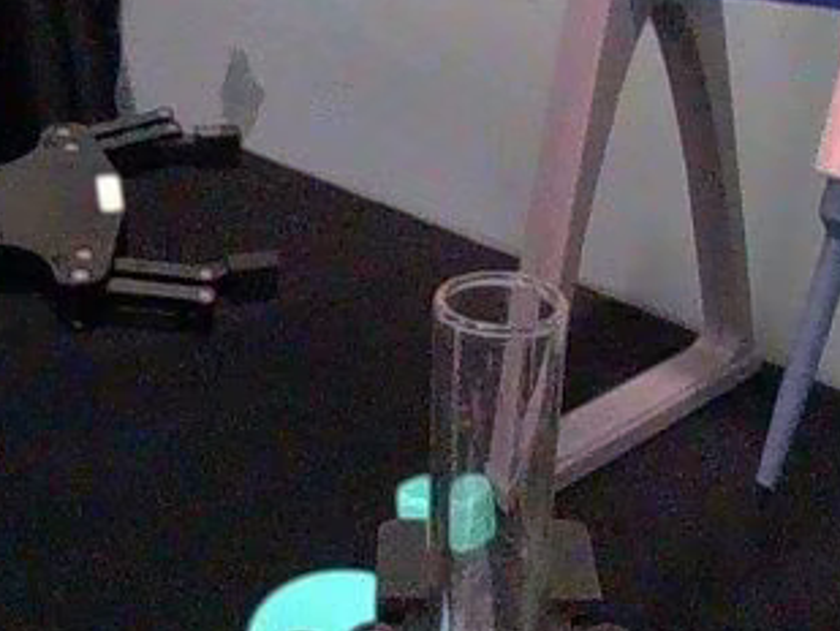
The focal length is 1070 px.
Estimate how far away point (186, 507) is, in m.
0.438
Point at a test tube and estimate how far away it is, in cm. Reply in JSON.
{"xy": [504, 417], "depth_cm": 13.2}
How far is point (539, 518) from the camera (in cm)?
13.9
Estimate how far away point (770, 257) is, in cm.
51.9
